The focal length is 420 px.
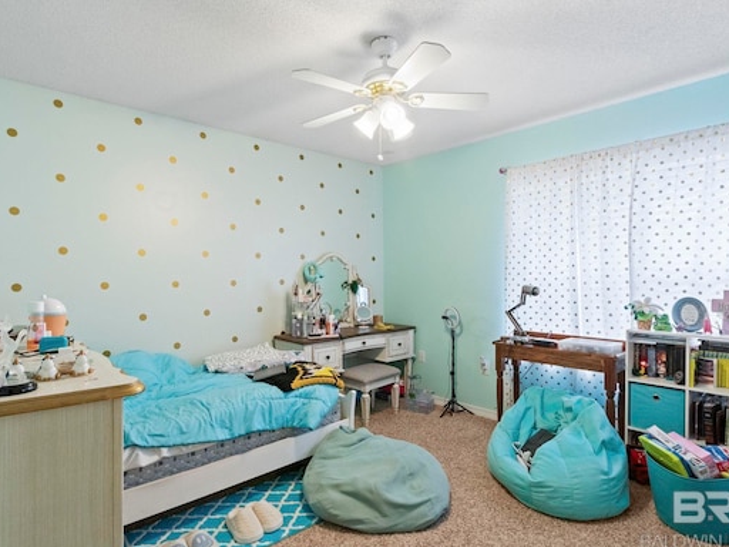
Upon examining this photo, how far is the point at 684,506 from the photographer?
79.3 inches

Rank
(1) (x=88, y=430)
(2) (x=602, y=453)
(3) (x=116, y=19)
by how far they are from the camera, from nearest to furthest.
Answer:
(1) (x=88, y=430) < (3) (x=116, y=19) < (2) (x=602, y=453)

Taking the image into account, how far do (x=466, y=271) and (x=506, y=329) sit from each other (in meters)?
0.63

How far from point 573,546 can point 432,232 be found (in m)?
2.77

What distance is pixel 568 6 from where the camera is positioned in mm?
1876

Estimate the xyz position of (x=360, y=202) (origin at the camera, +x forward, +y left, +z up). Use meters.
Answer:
(4.42, 0.04, 0.73)

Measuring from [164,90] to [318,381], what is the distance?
2117 mm

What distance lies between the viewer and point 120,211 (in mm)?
2931

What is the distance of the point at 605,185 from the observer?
2996 mm

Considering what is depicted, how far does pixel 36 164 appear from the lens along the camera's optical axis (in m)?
2.61

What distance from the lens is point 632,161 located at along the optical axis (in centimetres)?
288

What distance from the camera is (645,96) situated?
2.86m

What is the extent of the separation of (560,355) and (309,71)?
94.4 inches

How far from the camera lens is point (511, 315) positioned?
339 centimetres

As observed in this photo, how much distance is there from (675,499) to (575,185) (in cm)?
205

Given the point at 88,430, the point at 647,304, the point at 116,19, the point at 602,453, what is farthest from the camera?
the point at 647,304

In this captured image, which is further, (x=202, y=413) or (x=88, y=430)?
(x=202, y=413)

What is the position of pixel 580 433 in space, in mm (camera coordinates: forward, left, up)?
(2422, -1233, -916)

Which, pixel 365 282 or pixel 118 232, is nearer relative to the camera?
pixel 118 232

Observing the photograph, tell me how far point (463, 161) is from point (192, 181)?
91.5 inches

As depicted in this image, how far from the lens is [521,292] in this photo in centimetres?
333

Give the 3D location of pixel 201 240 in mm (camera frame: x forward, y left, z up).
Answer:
(3315, 1277, 261)

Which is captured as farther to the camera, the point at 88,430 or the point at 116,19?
the point at 116,19
